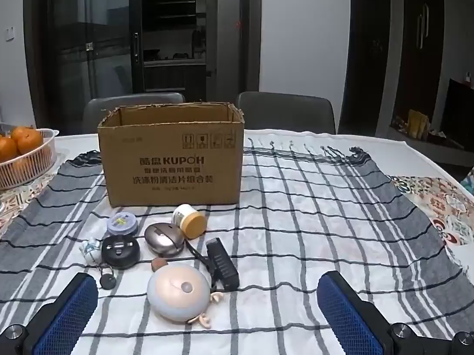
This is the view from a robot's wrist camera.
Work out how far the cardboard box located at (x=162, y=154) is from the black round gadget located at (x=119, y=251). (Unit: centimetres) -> The distance of the cardboard box located at (x=162, y=154) from the black round gadget located at (x=119, y=251) is about 16.4 cm.
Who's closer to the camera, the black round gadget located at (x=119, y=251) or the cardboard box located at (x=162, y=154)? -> Out of the black round gadget located at (x=119, y=251) and the cardboard box located at (x=162, y=154), closest to the camera is the black round gadget.
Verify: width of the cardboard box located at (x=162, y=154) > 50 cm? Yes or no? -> No.
